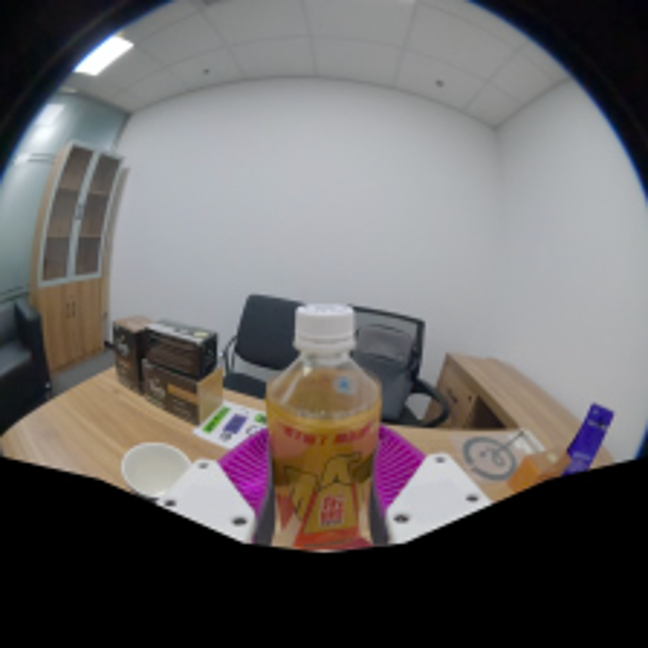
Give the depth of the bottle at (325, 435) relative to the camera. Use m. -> It's 0.090 m away.
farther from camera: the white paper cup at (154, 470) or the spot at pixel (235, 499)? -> The white paper cup at (154, 470), it's more distant.
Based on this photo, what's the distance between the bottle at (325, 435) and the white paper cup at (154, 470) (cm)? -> Looks like 27.7 cm.
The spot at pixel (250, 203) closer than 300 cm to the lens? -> yes
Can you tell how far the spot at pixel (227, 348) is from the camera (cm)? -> 134.4 cm, roughly.
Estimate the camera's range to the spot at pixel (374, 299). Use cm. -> 151.6 cm from the camera.
